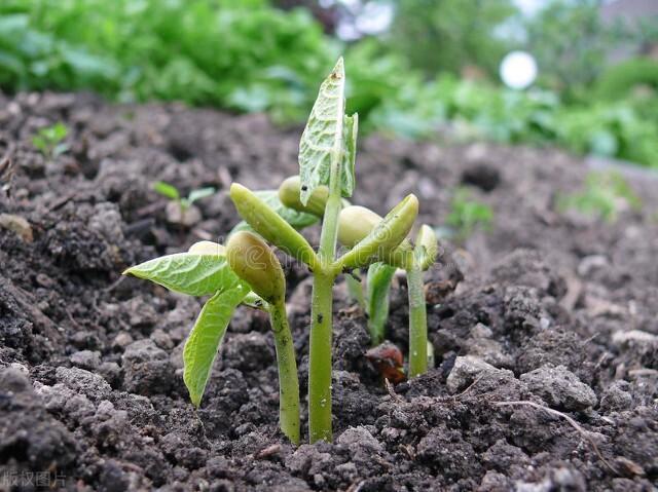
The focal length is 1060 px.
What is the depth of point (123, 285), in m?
0.372
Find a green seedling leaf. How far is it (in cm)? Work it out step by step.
Position in the image: (328, 138)
Endpoints: (304, 204), (339, 59)
Apparent size = √((339 - 304)² + (204 - 59)²) = 149 px
Physical size ≈ 4.0 cm
Distance from the camera = focal length · physical size / apparent size = 1060 · 4.0 / 149 = 28.5 cm
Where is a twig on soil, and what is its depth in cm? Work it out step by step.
Position in the image: (569, 420)
Endpoints: (494, 402), (620, 474)
Apparent size = √((620 - 494)² + (474 - 402)²) = 145 px
Physical size ≈ 3.8 cm
Distance from the camera = focal length · physical size / apparent size = 1060 · 3.8 / 145 = 27.8 cm
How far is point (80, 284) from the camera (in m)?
0.365
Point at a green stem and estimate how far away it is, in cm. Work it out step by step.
Position in the image: (324, 313)
Endpoints: (312, 443), (339, 122)
Apparent size = √((339 - 312)² + (443 - 122)²) = 322 px
Physical size ≈ 8.5 cm
Distance from the camera = focal length · physical size / apparent size = 1060 · 8.5 / 322 = 28.0 cm
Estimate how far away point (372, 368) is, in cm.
32.6
